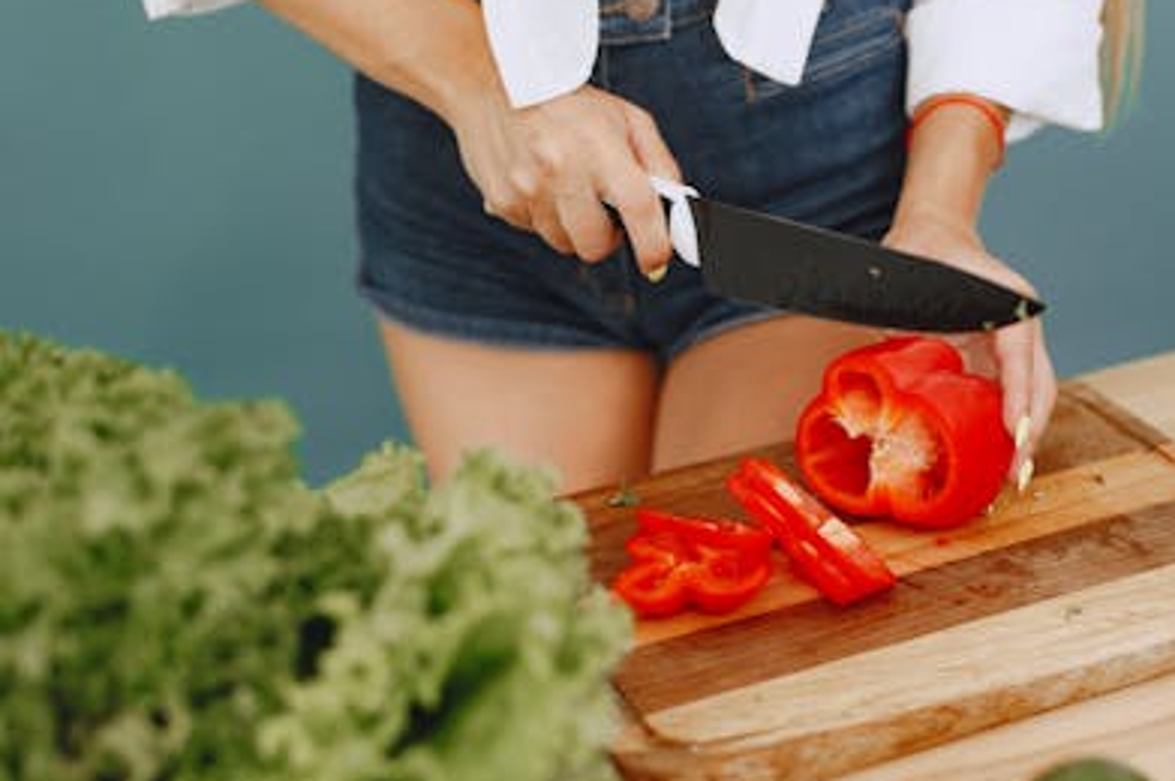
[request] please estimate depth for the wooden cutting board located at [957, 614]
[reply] 41.3 inches
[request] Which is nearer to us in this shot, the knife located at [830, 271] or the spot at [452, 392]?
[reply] the knife located at [830, 271]
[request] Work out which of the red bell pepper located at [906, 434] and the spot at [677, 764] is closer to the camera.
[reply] the spot at [677, 764]
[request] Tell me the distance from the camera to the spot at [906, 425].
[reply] 44.6 inches
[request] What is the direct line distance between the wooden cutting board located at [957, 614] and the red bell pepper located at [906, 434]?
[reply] 4.5 inches
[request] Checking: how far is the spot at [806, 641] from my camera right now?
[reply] 40.8 inches
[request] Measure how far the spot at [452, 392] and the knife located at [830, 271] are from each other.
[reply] 11.8 inches
